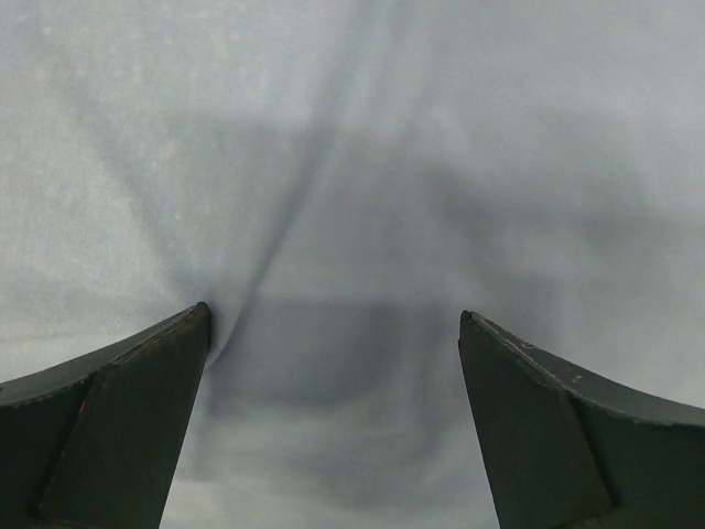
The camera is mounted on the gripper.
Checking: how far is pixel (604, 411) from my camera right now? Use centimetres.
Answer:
6.5
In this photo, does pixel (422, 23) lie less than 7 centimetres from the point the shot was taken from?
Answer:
no
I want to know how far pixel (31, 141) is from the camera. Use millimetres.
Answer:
136
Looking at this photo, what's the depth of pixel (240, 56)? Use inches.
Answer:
5.3
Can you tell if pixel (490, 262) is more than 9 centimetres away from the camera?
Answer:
yes
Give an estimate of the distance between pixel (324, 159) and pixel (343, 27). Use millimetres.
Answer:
41
